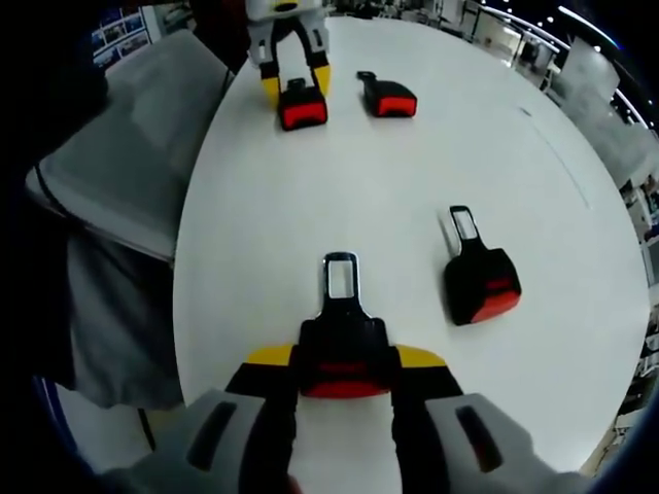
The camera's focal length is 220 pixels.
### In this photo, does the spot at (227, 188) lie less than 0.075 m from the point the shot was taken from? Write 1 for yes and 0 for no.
0

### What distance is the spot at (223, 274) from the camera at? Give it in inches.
5.8 in

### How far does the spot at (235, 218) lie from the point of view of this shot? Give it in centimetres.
16.7 cm

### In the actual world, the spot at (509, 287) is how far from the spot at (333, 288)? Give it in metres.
0.117 m

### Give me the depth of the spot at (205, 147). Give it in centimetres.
21.1 cm

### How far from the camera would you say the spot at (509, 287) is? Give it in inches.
4.1 in

